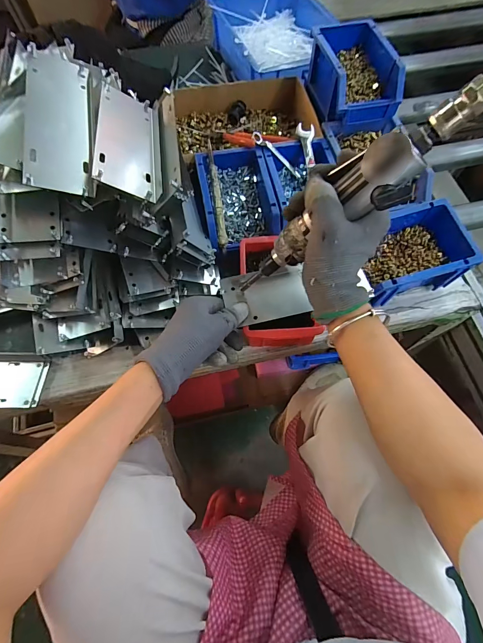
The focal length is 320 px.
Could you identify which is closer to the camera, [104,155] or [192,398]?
[104,155]

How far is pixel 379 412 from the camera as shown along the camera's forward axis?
295 millimetres

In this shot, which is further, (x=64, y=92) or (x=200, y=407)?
(x=200, y=407)

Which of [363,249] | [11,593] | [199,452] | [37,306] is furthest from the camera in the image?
[199,452]

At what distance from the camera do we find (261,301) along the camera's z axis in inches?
16.42

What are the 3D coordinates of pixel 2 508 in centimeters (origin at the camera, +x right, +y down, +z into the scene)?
(-16.3, 12.7, 21.7)

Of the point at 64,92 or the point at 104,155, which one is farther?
the point at 64,92

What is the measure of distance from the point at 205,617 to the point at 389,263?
1.521 ft

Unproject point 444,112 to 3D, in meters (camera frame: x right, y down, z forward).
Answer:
(0.144, -0.148, 0.226)

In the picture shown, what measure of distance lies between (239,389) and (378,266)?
459 mm

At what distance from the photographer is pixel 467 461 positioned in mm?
265

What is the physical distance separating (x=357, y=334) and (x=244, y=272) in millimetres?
179

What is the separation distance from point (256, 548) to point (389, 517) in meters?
0.198

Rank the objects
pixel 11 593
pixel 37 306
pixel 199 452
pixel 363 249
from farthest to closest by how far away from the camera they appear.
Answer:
1. pixel 199 452
2. pixel 37 306
3. pixel 363 249
4. pixel 11 593

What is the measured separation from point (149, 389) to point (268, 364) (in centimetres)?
52.1

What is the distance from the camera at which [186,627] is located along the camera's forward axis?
0.301 m

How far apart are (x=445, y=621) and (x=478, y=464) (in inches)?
7.60

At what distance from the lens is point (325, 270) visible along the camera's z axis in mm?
286

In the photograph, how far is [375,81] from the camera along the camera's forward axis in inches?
20.02

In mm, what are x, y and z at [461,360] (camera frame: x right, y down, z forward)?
(351, 63, 509)

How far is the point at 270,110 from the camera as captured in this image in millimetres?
604

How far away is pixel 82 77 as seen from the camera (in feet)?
1.212

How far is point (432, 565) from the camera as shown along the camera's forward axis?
316 millimetres
